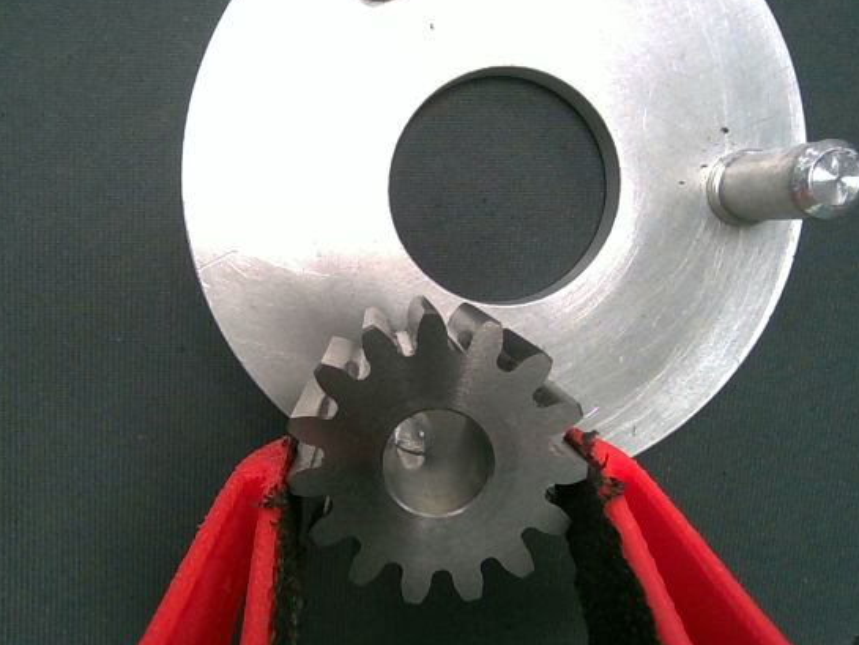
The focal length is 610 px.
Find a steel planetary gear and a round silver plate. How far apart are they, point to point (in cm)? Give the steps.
Steel planetary gear: at (429, 425), depth ≈ 8.8 cm
Round silver plate: at (647, 26), depth ≈ 12.8 cm
Offset in the image plane ≈ 9.2 cm
Depth offset = 12.8 - 8.8 = 4.0 cm
Distance = √(offset in the image plane² + depth offset²) = √(9.2² + 4.0²) = 10.0 cm
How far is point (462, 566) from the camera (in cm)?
8.5
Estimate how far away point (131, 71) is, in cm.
12.8
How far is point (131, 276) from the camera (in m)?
0.134
